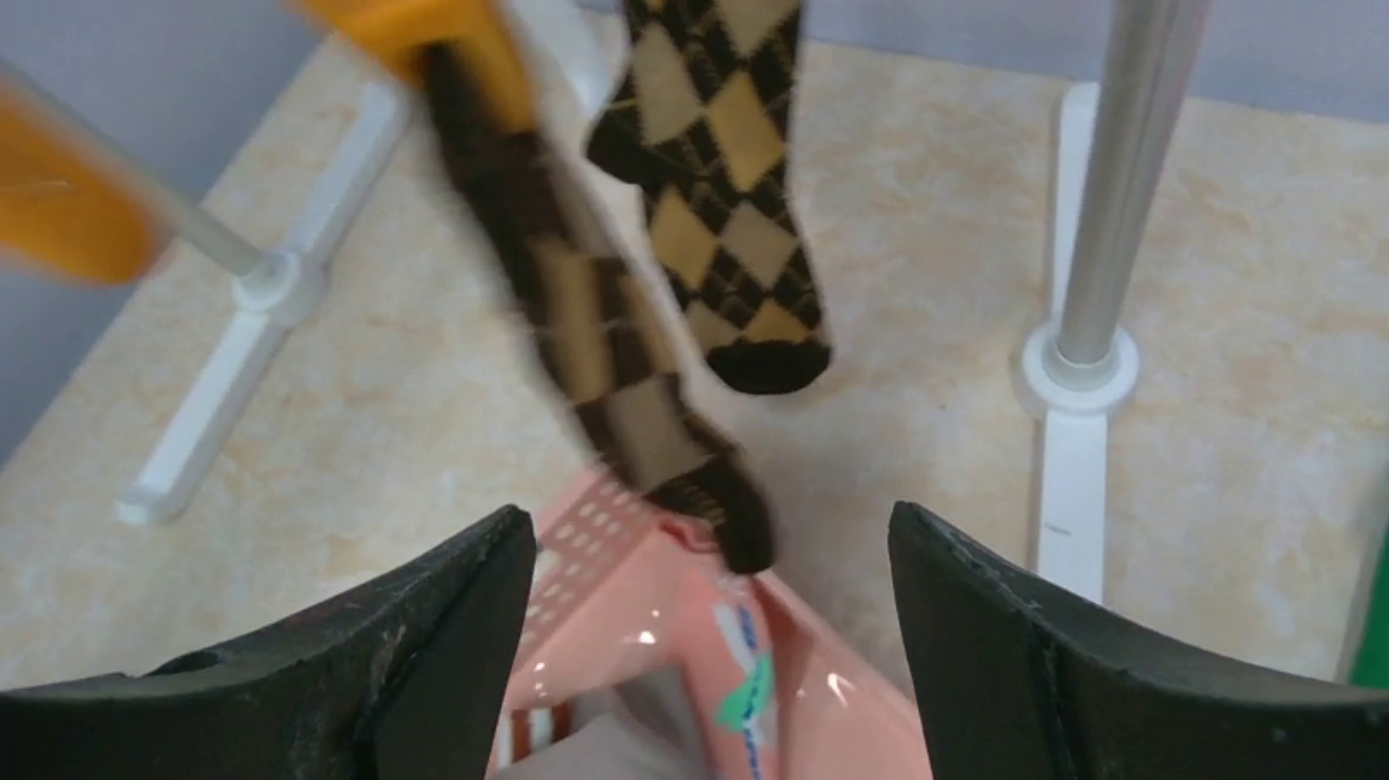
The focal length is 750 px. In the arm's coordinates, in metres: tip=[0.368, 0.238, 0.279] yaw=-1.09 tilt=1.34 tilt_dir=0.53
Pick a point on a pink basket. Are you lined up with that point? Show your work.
Pink basket: pixel (855, 761)
Going straight down, the gripper lands at: (828, 682)
Offset right in the picture ≈ 0.011 m
Offset up in the picture ≈ -0.036 m
Picture right, in the arm's axes = (cos(yaw), sin(yaw)) = (cos(-1.09), sin(-1.09)) = (0.462, -0.887)
Picture up, in the arm's axes = (-sin(yaw), cos(yaw)) = (0.887, 0.462)
Move = offset right × picture right + offset up × picture up = 0.011 × (0.462, -0.887) + (-0.036) × (0.887, 0.462) = (-0.027, -0.026) m
Goal = tip + move = (0.368, 0.238) + (-0.027, -0.026) = (0.341, 0.212) m
Length of the move = √((-0.027)² + (-0.026)²) = 0.037 m
Lined up (within 0.02 m)? 0.037 ≥ 0.02, so no
